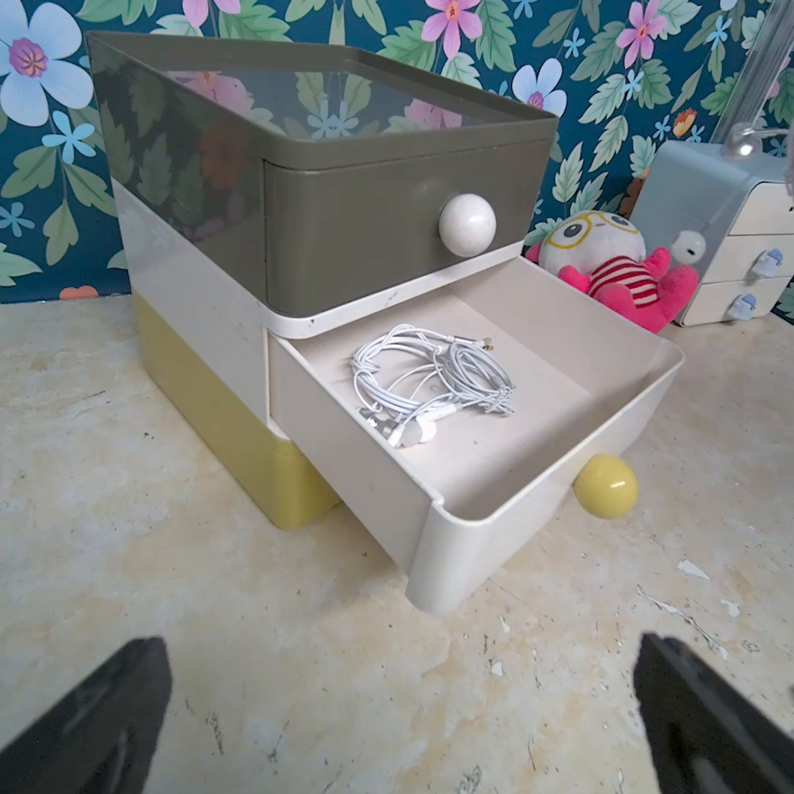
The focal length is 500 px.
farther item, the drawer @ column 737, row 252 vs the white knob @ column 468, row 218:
drawer
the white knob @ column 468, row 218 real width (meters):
0.03
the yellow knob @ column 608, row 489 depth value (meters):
0.23
